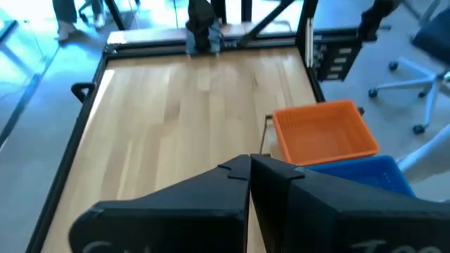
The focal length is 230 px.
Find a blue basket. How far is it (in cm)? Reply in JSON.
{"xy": [374, 171], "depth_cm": 37.6}
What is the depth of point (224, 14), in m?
0.95
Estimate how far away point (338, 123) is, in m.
0.45
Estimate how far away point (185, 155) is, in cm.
62.7
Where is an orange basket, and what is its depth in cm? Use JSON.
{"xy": [324, 135], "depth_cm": 45.6}
